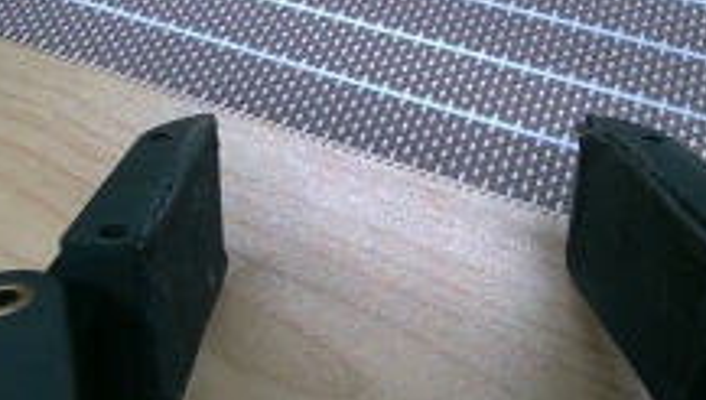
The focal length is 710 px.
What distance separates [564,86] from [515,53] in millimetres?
11

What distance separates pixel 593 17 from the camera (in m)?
0.129

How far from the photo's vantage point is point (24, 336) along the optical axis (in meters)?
0.062

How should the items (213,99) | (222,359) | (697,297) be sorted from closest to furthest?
(697,297) < (222,359) < (213,99)

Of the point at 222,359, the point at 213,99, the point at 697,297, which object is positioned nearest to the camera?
the point at 697,297

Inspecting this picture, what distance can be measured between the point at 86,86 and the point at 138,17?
0.69 inches

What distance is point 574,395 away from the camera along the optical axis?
0.331 ft

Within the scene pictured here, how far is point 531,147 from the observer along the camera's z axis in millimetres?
118

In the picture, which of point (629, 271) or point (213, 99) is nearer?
point (629, 271)

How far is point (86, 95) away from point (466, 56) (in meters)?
0.069

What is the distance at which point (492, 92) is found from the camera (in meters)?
0.123

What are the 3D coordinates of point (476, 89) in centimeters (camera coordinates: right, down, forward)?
(2.2, -2.0, 12.3)

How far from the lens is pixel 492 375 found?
0.102 m

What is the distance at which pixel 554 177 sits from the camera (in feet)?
0.378

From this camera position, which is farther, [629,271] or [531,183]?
[531,183]

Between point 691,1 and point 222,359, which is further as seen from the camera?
point 691,1

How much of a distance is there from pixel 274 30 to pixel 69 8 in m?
0.042

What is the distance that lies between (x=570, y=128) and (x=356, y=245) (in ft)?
0.136

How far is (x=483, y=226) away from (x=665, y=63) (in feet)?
0.151

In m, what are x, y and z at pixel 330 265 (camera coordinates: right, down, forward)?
(-0.004, 0.010, 0.111)

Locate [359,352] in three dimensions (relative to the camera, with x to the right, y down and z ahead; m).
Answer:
(0.001, 0.022, 0.105)

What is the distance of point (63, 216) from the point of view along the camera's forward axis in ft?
0.382

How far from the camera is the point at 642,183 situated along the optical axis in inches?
3.05
